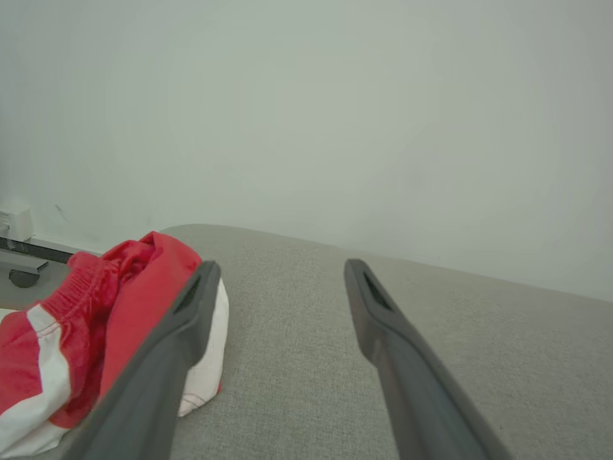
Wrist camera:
Q1. which is deeper point (164, 377) or point (481, 158)
A1. Point (481, 158).

Q2. What distance separates point (24, 405) from point (548, 356)? A rough figure will do. Write numbers in words.
A2. Forty centimetres.

Q3. Does point (266, 432) sit beyond the 40 centimetres mark from the camera? (Y/N)
A3. N.

Q4. depth of point (66, 200)
A rough figure will do. Write numbers in words.
A4. Seventy-four centimetres.

Q5. Work out how far point (24, 405) is from the camera's viewpoint. A rough figure will do. Write numbers in words.
A5. Fourteen centimetres.

